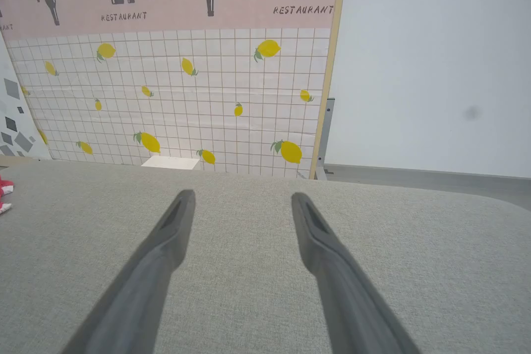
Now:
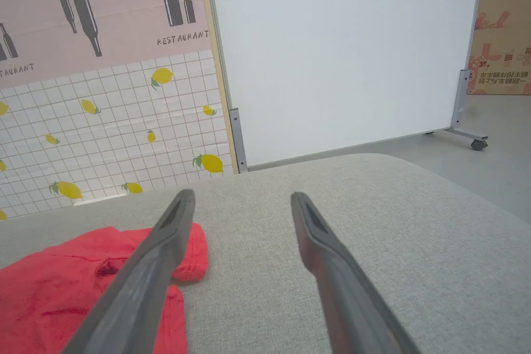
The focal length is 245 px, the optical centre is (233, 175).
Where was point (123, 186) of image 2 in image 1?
[198, 151]
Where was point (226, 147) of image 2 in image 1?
[311, 139]
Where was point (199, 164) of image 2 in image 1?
[277, 149]
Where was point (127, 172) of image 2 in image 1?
[205, 139]
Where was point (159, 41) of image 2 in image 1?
[276, 9]
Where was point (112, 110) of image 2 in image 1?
[209, 75]
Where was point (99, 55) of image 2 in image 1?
[211, 14]
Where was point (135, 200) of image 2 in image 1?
[226, 182]
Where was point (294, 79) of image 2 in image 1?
[413, 80]
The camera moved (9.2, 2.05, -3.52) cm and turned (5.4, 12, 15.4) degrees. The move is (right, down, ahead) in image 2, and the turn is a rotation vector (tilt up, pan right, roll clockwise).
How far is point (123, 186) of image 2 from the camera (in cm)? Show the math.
Match in image 1: (198, 151)
Lens distortion: small
With the camera's turn undone = (198, 151) rotated by (-5.4, -12, -15.4) degrees = (142, 191)
Parallax in x = 142 - 123 = 19 px
Pixels from centre = 142 - 233 = -91 px
Depth = (focal length * move right - pixels from centre * move ahead) / parallax = (245 * 9.2 - (-91) * (-3.52)) / 19 = (2254 - 320.32) / 19 = 1933.68 / 19 = 101.8 cm
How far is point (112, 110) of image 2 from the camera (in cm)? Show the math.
Match in image 1: (209, 75)
Lens distortion: small
With the camera's turn undone = (209, 75) rotated by (-5.4, -12, -15.4) degrees = (134, 113)
Parallax in x = 134 - 112 = 22 px
Pixels from centre = 134 - 233 = -99 px
Depth = (focal length * move right - pixels from centre * move ahead) / parallax = (245 * 9.2 - (-99) * (-3.52)) / 22 = (2254 - 348.48) / 22 = 1905.52 / 22 = 86.6 cm
